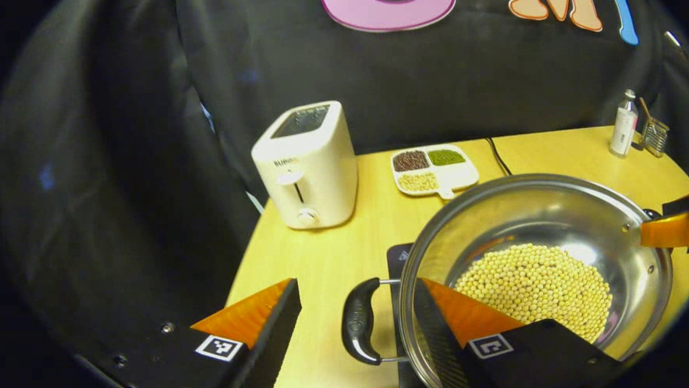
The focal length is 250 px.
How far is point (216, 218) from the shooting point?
0.595 meters

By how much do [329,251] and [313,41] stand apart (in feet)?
1.477

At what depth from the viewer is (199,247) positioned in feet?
1.763

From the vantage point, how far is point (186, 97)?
454mm

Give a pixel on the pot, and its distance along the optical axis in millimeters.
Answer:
(558, 221), 185 millimeters

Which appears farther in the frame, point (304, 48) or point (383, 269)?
point (304, 48)

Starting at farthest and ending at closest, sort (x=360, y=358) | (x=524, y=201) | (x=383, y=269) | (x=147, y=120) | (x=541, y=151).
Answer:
(x=541, y=151)
(x=147, y=120)
(x=383, y=269)
(x=524, y=201)
(x=360, y=358)

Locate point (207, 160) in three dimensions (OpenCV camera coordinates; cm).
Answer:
(-34.2, -8.8, 54.8)

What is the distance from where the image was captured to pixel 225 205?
624 mm

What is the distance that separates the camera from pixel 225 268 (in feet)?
2.040

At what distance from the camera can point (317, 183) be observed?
0.353 meters

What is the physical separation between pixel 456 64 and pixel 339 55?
245 mm

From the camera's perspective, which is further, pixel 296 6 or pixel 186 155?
pixel 186 155

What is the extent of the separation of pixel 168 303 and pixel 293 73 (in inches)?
26.03

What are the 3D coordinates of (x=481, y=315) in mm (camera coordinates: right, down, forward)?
(64, 67, 92)

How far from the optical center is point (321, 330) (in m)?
0.261

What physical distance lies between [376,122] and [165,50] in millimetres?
539

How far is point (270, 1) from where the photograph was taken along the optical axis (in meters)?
0.342
